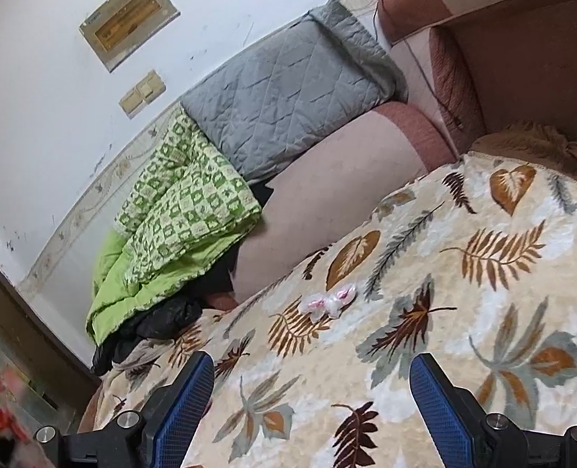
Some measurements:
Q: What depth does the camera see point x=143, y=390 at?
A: Its depth is about 26.9in.
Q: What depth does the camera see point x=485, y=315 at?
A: Its depth is about 12.3in.
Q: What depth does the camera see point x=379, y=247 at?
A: Its depth is about 23.8in.
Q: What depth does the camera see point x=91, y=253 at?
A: Its depth is about 43.3in.
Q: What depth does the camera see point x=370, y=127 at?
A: Its depth is about 31.7in.
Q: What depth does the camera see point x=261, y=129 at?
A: Its depth is about 32.7in.
